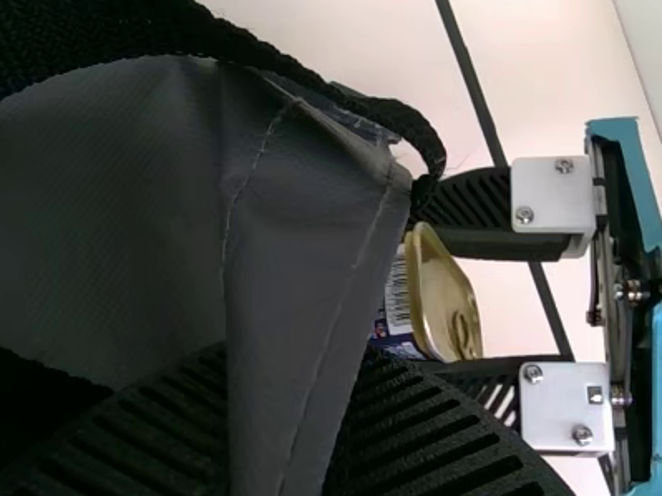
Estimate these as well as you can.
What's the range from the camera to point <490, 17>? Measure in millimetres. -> Measured from the camera, point <490, 17> is 613 millimetres away.
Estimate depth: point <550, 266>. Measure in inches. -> Point <550, 266> is at a depth of 22.4 inches.
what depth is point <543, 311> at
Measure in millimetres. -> From the lens, point <543, 311> is about 550 millimetres away.
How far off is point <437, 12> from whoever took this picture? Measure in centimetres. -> Looking through the camera, point <437, 12> is about 57.0 centimetres away.
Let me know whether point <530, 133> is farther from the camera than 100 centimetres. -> No
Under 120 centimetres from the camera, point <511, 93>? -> Yes
